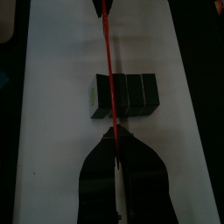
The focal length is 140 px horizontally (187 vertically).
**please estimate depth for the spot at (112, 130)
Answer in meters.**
roughly 0.126 m

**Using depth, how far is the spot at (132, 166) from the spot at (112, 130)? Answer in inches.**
roughly 2.0 in

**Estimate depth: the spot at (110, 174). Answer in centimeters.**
roughly 7.4 cm

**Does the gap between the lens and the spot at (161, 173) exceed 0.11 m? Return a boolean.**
false

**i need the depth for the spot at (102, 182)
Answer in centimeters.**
roughly 7.2 cm

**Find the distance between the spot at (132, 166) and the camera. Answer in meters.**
roughly 0.079 m

